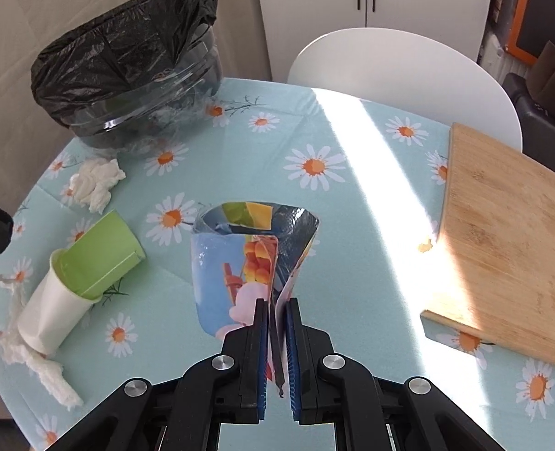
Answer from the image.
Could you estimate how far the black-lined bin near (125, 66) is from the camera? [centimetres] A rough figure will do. 21 cm
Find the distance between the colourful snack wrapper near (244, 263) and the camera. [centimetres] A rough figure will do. 12 cm
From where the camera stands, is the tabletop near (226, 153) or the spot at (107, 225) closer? the spot at (107, 225)
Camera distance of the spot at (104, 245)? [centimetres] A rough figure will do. 24 cm
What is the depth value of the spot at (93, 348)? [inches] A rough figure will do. 8 in
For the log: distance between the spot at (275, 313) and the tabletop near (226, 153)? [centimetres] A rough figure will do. 25 cm
